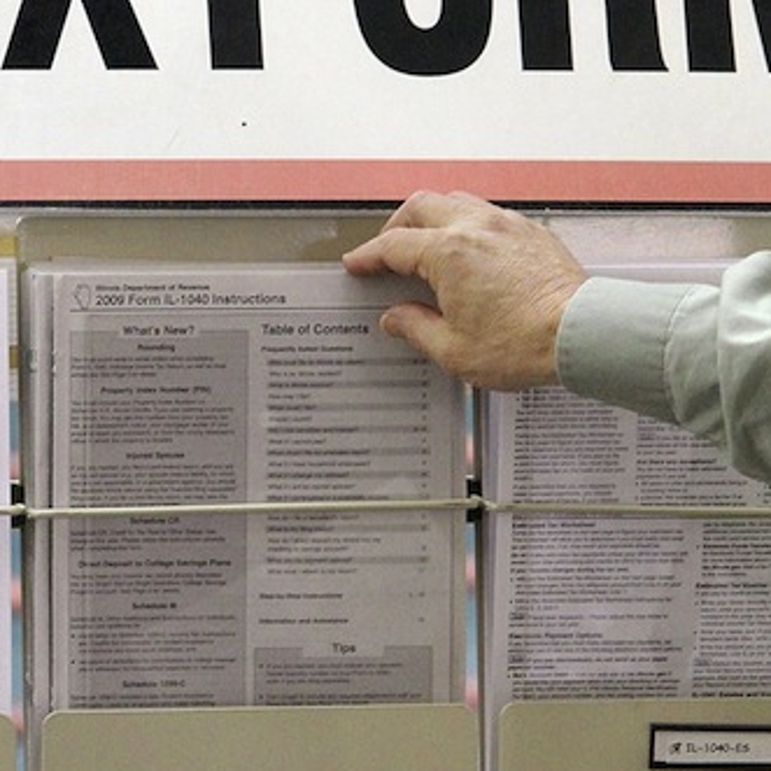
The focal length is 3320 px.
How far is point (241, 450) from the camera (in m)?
1.703
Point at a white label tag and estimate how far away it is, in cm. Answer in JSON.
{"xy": [723, 748], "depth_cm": 171.8}
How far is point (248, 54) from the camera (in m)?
1.733
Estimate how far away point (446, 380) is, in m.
1.713
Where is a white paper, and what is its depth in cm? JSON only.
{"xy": [667, 564], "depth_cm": 173.3}
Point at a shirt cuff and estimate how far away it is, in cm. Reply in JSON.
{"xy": [620, 343], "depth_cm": 164.5}
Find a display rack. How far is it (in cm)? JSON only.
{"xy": [355, 732], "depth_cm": 169.1}
